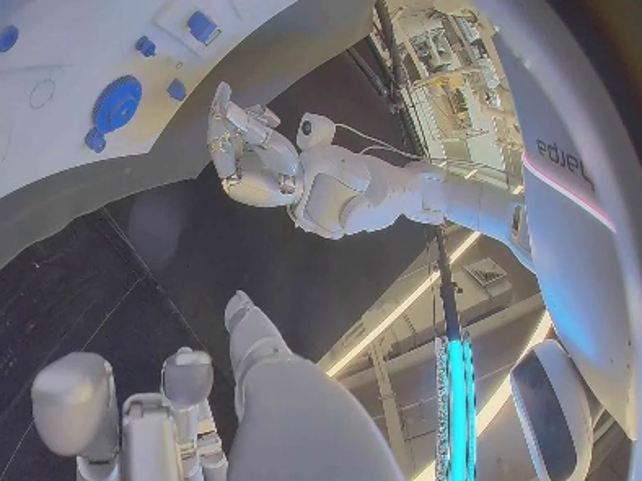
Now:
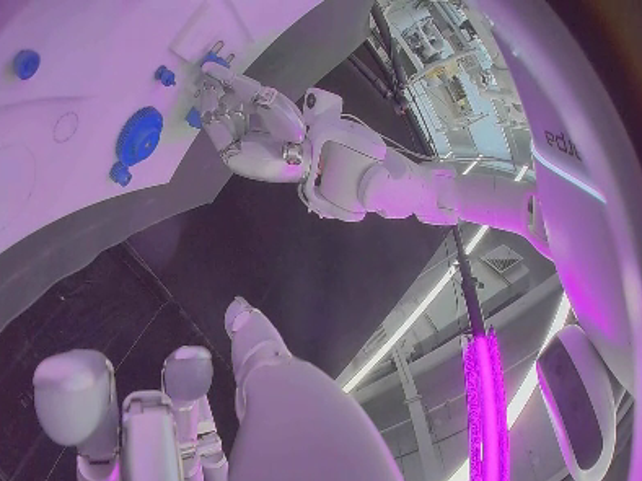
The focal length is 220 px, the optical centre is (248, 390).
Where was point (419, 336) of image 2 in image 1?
[398, 336]
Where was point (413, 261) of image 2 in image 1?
[395, 261]
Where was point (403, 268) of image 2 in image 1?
[385, 266]
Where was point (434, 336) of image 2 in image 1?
[412, 338]
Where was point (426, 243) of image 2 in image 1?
[409, 247]
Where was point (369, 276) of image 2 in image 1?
[350, 270]
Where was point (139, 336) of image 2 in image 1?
[113, 309]
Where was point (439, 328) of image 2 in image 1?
[417, 330]
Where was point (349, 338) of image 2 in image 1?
[326, 329]
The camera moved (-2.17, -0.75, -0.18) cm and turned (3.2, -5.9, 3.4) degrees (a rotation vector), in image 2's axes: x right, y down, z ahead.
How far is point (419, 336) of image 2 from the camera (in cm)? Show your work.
In image 1: (398, 336)
Lens distortion: too large to triangulate
Depth ≈ 274.4 cm
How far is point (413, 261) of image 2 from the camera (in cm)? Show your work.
In image 1: (395, 261)
Lens distortion: too large to triangulate
Depth ≈ 110.2 cm
